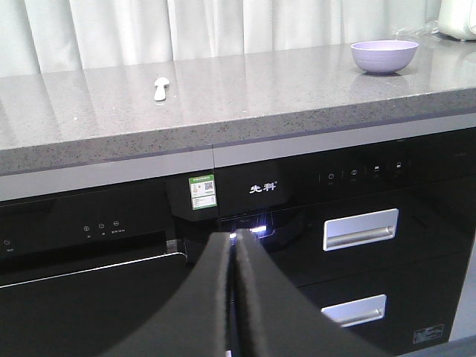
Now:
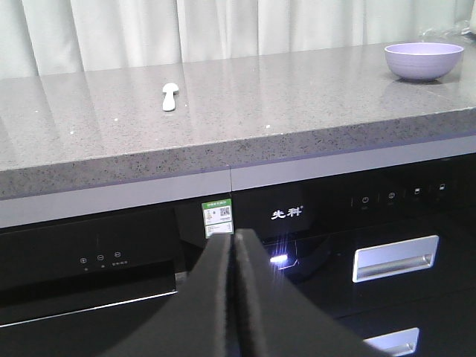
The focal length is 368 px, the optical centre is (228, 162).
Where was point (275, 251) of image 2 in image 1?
[256, 222]
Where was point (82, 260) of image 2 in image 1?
[85, 228]
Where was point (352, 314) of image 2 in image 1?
[324, 280]
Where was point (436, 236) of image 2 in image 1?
[396, 210]
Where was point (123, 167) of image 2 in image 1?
[120, 145]
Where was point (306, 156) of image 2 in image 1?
[278, 137]
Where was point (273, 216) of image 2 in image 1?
[251, 190]
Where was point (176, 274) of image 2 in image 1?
[167, 242]
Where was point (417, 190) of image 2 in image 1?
[377, 167]
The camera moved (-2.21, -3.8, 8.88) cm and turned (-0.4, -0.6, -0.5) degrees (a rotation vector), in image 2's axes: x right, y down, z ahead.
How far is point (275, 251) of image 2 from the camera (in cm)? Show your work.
In image 1: (256, 222)
Lens distortion: small
With the camera's turn undone = (256, 222) rotated by (0.4, 0.6, 0.5) degrees = (259, 220)
Disparity in y = 220 - 251 = -31 px
Pixels from centre = 220 - 162 = 58 px
Depth = (focal length * move down - pixels from centre * move ahead) / disparity = (368 * (-3.8) - 58 * 8.88) / (-31) = (-1398.4 - 515.04) / (-31) = -1913.44 / (-31) = 61.7 cm
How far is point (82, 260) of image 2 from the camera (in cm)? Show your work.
In image 1: (85, 228)
Lens distortion: small
With the camera's turn undone = (85, 228) rotated by (0.4, 0.6, 0.5) degrees = (89, 224)
Disparity in y = 224 - 260 = -36 px
Pixels from centre = 224 - 162 = 62 px
Depth = (focal length * move down - pixels from centre * move ahead) / disparity = (368 * (-3.8) - 62 * 8.88) / (-36) = (-1398.4 - 550.56) / (-36) = -1948.96 / (-36) = 54.1 cm
